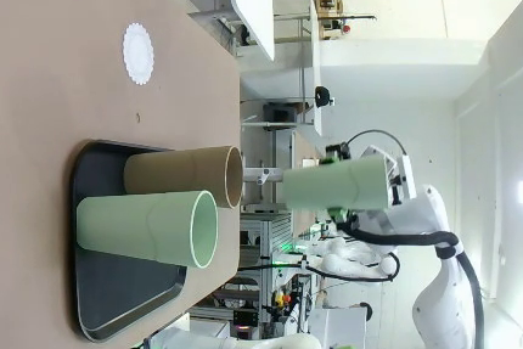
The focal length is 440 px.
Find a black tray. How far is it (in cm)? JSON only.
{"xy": [117, 290], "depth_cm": 60.7}
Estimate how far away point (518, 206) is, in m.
3.123
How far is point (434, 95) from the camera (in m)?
4.289
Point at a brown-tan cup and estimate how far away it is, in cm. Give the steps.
Pixel: (214, 168)
Edges: (124, 176), (242, 176)
Size in the image = 242 - 124 = 118 px
True size ≈ 16.3 cm
Depth = focal length * true size / size in the image = 440 * 16.3 / 118 = 60.8 cm
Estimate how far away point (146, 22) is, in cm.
62.0
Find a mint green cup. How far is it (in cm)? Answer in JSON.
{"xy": [170, 229], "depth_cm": 43.5}
